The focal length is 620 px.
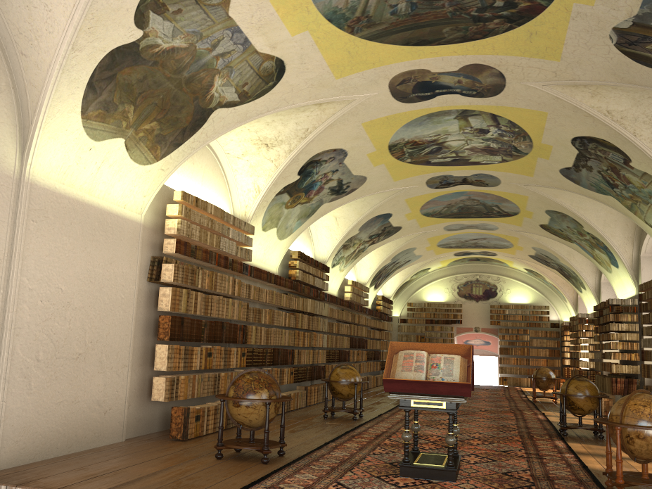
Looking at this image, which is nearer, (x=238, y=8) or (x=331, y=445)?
(x=238, y=8)

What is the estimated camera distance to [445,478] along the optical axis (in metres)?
8.89

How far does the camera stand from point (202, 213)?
13491mm

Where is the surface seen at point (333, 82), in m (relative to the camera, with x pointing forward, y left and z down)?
(12.74, -0.16, -3.29)

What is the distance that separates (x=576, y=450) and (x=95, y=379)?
9359 millimetres

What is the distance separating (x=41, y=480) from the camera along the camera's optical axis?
7903 millimetres

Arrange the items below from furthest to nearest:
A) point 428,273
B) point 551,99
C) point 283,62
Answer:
point 428,273 → point 551,99 → point 283,62

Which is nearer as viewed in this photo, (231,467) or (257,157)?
(231,467)

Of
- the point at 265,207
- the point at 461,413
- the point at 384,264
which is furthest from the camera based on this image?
the point at 384,264

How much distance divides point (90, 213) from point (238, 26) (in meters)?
3.91

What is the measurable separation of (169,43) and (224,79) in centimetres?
164

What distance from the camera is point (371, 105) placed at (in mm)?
14222

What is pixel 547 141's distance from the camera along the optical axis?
1572 centimetres

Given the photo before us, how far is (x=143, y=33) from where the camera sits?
29.9 feet

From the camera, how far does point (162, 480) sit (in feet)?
26.9

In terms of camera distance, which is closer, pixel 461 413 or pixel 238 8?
pixel 238 8

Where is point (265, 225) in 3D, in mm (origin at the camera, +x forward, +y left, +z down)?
(17223, 1674, -525)

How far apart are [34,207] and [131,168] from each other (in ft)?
7.60

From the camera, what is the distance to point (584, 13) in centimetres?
981

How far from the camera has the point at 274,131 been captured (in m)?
14.7

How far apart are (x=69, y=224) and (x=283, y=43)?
4731 millimetres

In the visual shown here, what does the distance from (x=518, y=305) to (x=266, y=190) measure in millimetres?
26774

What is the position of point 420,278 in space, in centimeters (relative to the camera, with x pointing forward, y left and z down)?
(4035, -612, 223)
